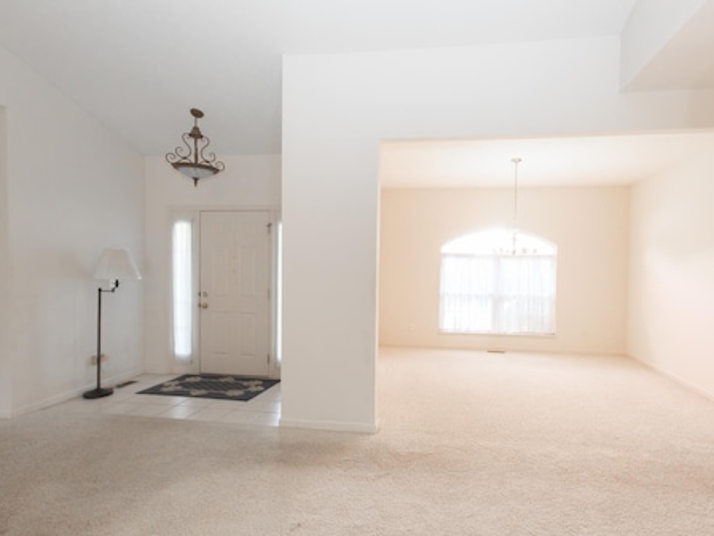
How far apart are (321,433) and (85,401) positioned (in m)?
2.56

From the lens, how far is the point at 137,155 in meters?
5.37

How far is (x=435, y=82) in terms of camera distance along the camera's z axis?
317 centimetres

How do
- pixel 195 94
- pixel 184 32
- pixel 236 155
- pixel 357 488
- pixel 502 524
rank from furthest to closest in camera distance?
pixel 236 155 > pixel 195 94 > pixel 184 32 > pixel 357 488 > pixel 502 524

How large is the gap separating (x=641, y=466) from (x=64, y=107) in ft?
19.3

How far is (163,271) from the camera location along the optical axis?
546 centimetres

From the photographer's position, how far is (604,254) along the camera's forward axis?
625 centimetres

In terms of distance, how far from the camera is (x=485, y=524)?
7.10 ft

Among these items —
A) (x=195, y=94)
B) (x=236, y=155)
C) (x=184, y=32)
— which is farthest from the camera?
(x=236, y=155)

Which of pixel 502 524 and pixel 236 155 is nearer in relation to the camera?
pixel 502 524

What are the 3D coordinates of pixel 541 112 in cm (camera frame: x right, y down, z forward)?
(138, -116, 296)

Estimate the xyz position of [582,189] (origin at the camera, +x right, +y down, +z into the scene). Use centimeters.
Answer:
(366, -127, 633)

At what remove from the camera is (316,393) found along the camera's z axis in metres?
3.49

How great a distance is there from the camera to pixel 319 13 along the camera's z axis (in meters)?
3.06

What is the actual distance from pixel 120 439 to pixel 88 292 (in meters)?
1.95

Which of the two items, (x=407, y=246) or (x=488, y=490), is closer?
(x=488, y=490)

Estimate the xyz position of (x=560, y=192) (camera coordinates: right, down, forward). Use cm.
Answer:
(333, -123, 643)

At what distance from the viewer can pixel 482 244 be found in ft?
22.8

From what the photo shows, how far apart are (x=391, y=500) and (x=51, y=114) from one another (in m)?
4.54

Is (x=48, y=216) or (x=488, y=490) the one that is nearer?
(x=488, y=490)

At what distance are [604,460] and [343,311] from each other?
221 centimetres

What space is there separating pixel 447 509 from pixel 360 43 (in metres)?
3.24

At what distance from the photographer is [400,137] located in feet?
10.7
